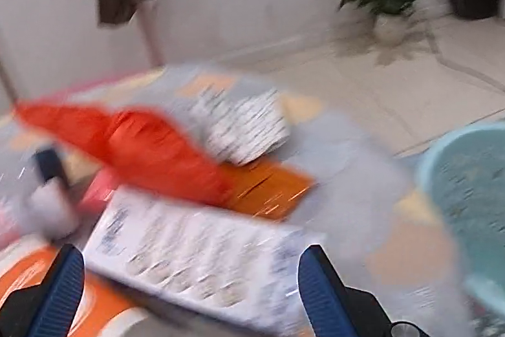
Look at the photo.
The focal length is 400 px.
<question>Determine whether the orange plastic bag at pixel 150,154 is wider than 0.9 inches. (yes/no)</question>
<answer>Yes</answer>
